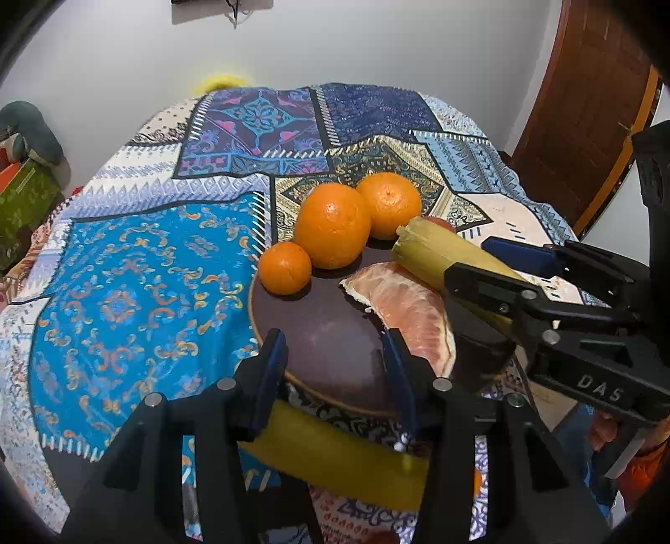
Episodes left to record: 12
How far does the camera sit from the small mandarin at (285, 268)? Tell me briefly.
It's roughly 16.4cm from the lens.

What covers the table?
A colourful patchwork cloth covers the table.

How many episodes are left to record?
There are 12 episodes left to record.

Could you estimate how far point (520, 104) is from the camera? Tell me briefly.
The depth is 129.2cm.

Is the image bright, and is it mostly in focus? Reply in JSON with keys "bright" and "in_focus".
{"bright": true, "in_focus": true}

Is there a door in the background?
Yes, there is a brown door in the background.

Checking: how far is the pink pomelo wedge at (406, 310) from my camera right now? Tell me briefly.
The depth is 14.7cm.

